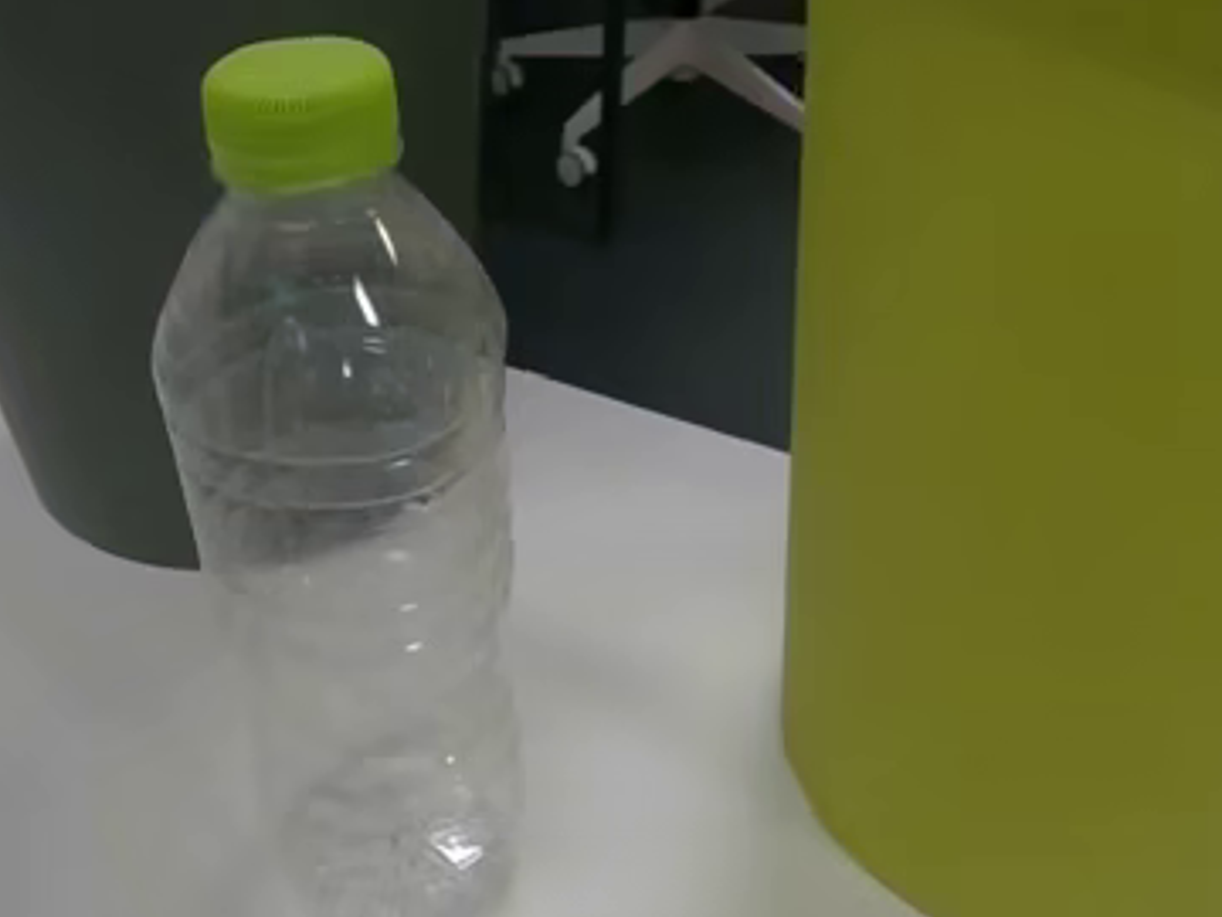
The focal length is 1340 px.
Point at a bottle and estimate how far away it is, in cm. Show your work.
Location: (354, 528)
Endpoints: (185, 495), (507, 483)
Apparent span = √((507 - 185)² + (495 - 483)²) = 322 px
True span ≈ 6.2 cm
Depth = focal length × true span / apparent span = 1340 × 6.2 / 322 = 25.8 cm
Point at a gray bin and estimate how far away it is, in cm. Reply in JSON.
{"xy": [96, 18], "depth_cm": 30.1}
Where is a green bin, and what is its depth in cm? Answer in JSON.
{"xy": [1047, 392], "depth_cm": 21.8}
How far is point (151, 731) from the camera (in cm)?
38.6
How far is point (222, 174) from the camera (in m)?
0.218
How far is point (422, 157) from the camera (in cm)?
36.6
